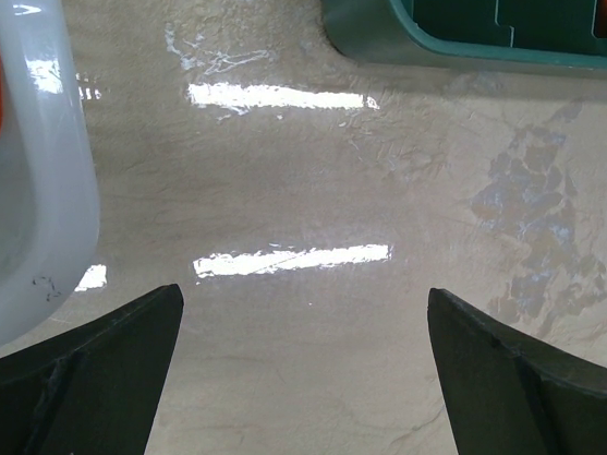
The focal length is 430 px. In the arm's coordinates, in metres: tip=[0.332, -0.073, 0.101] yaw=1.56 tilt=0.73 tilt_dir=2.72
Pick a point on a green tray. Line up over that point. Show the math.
Green tray: at (480, 14)
Where the gripper would land: (252, 240)
Error right in the image ≈ 0.092 m
Error up in the image ≈ 0.110 m
Image right, in the arm's axes = (cos(yaw), sin(yaw)) = (cos(1.56), sin(1.56)) = (0.011, 1.000)
Image up, in the arm's axes = (-sin(yaw), cos(yaw)) = (-1.000, 0.011)
Move = error right * image right + error up * image up = 0.092 * (0.011, 1.000) + 0.110 * (-1.000, 0.011) = (-0.109, 0.093) m
Target = tip + move = (0.332, -0.073) + (-0.109, 0.093) = (0.223, 0.020) m
Length of the move = sqrt((-0.109)^2 + 0.093^2) = 0.143 m
Lined up before moving (within 0.02 m)? 0.143 >= 0.02, so no
